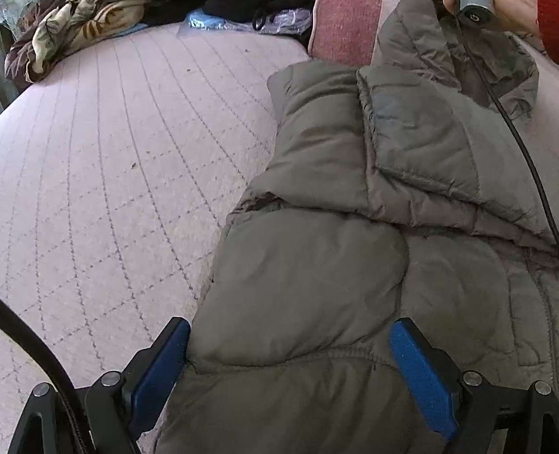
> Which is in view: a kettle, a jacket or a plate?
Jacket
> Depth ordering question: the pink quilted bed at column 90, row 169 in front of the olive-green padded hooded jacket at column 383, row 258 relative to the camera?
no
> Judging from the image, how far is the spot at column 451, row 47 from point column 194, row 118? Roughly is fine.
41 centimetres
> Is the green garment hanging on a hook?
No, it is lying on a quilted surface.
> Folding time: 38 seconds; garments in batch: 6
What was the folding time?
38 seconds
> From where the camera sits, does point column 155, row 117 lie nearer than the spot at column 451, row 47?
yes
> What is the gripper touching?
The olive-green padded garment
